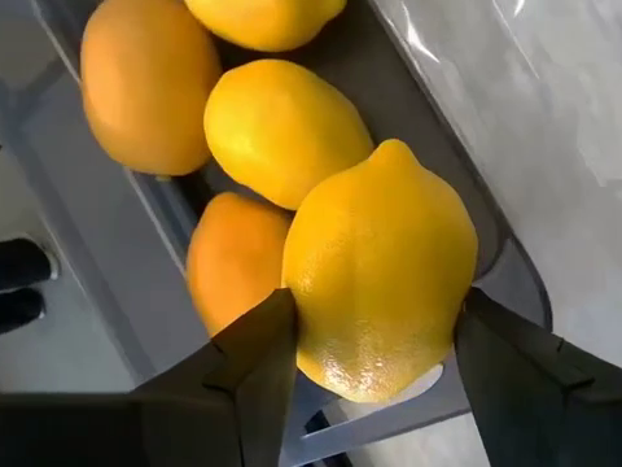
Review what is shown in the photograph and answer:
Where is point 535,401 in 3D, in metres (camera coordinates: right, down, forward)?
(0.036, 0.027, 0.065)

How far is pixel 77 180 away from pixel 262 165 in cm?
8.3

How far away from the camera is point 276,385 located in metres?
0.082

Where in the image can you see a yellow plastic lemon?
(379, 286)

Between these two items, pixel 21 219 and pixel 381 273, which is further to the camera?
pixel 21 219

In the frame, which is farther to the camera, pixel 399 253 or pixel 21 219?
pixel 21 219

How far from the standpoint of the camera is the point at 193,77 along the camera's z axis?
0.164m

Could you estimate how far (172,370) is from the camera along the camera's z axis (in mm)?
66

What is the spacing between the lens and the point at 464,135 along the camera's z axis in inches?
6.18

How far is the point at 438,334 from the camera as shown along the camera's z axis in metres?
0.097

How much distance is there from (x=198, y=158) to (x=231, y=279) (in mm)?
60

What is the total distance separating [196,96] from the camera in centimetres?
16.6

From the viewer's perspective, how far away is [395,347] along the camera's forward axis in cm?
9.6

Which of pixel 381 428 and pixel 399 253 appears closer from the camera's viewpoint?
pixel 399 253

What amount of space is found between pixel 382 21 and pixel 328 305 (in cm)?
11.9

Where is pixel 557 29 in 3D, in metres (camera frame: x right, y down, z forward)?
(0.084, -0.069, 0.136)

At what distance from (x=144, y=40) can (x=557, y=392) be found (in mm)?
162

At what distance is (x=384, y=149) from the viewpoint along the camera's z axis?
0.102m
